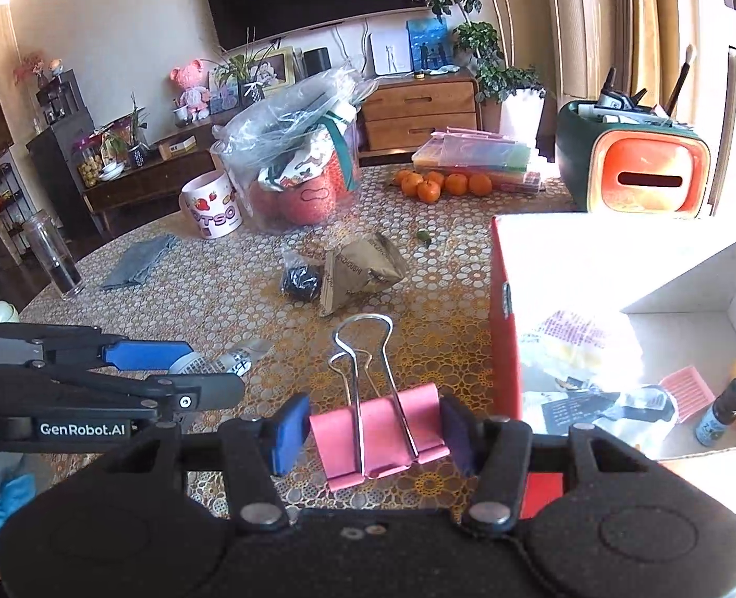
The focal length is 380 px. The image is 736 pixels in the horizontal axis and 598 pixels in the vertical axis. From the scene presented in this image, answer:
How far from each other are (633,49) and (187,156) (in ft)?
7.168

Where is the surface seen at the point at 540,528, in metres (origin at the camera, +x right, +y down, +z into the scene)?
(0.026, 0.034, 0.046)

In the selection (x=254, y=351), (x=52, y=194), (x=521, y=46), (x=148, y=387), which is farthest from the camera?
(x=52, y=194)

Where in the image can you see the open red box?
(505, 372)

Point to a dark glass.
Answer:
[54, 260]

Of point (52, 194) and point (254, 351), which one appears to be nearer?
point (254, 351)

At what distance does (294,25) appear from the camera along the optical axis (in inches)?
63.06

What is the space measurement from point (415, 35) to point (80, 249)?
2580mm

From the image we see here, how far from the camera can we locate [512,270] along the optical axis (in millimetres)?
320

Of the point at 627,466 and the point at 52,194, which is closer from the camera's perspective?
the point at 627,466

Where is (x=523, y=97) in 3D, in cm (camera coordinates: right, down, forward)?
(67.4, -89.3, 144.6)

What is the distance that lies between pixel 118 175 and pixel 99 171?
0.687ft

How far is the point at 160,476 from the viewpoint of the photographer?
6.1cm

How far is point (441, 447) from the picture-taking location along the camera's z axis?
0.438 ft

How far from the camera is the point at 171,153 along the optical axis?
189.6 cm

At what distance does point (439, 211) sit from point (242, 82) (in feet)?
5.975

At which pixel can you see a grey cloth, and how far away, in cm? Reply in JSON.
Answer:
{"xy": [138, 265], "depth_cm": 59.2}

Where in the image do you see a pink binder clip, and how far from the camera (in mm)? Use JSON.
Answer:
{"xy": [380, 437], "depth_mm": 133}

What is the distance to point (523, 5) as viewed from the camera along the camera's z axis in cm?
128.8

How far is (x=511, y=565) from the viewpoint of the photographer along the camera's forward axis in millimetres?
41

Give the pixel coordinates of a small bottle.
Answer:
(722, 411)

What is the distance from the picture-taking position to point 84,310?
21.37 inches
